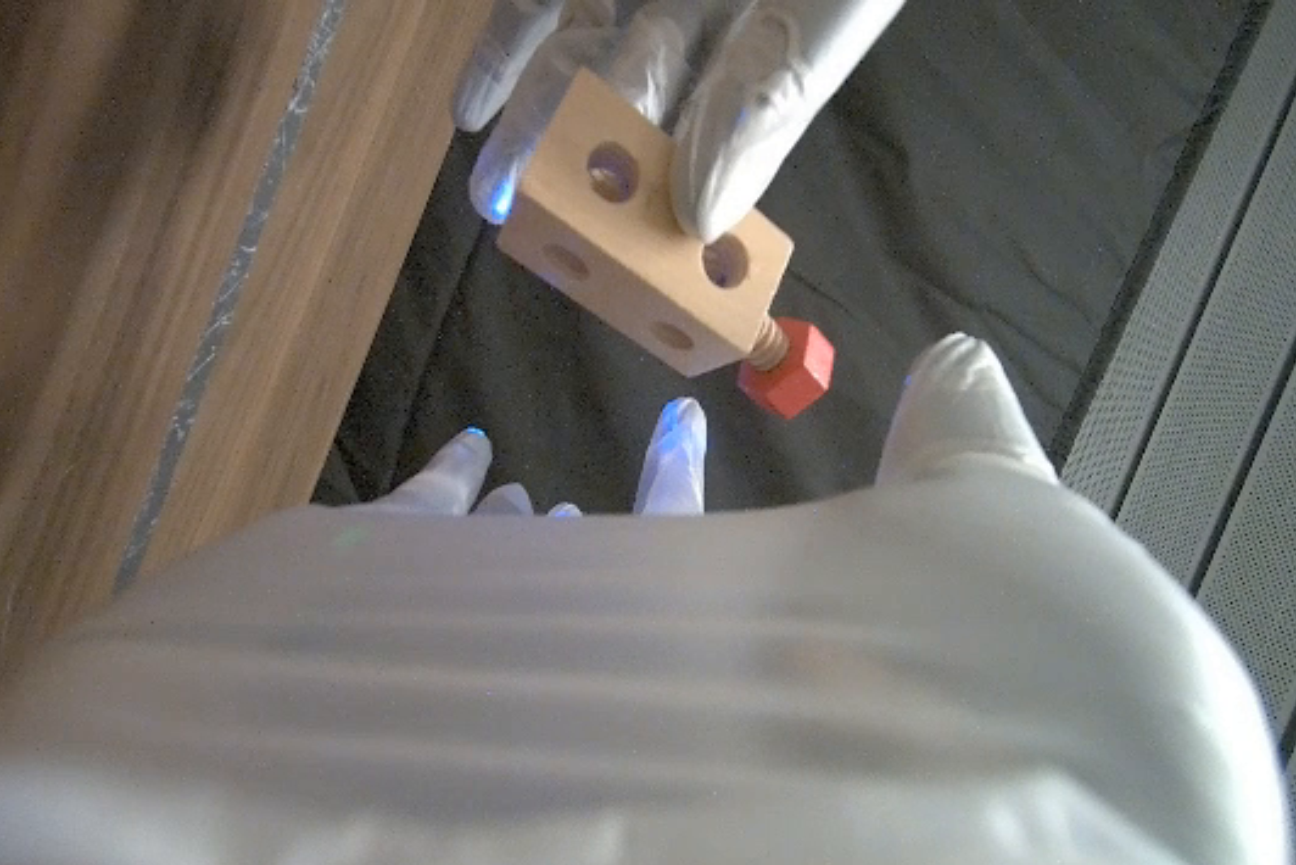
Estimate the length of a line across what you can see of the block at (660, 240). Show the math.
Real size ~ 5.6 cm
Opposite edges: (535, 153), (765, 313)
Apparent size = sqrt((765 - 535)**2 + (313 - 153)**2) = 280 px
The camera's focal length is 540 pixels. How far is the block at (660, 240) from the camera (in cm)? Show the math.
Depth = focal length * real size / apparent size = 540 * 5.6 / 280 = 10.8 cm
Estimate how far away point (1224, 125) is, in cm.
70.9
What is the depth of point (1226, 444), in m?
1.274
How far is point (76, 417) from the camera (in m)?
0.203
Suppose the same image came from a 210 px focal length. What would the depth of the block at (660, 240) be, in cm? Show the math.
Depth = focal length * real size / apparent size = 210 * 5.6 / 280 = 4.2 cm
